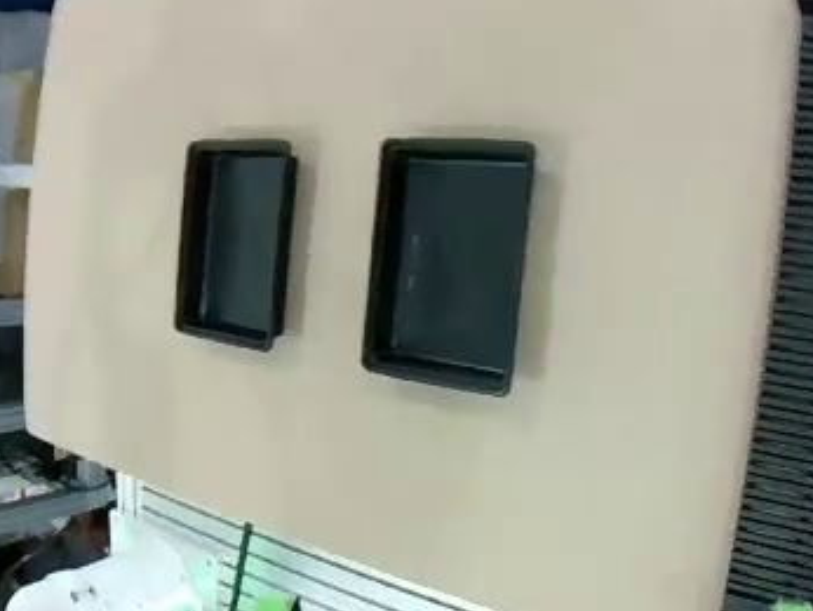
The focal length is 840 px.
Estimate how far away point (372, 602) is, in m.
0.928
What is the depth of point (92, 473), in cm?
216.6
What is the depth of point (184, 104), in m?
0.796
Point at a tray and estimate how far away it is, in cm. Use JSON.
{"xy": [454, 264], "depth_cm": 66.5}
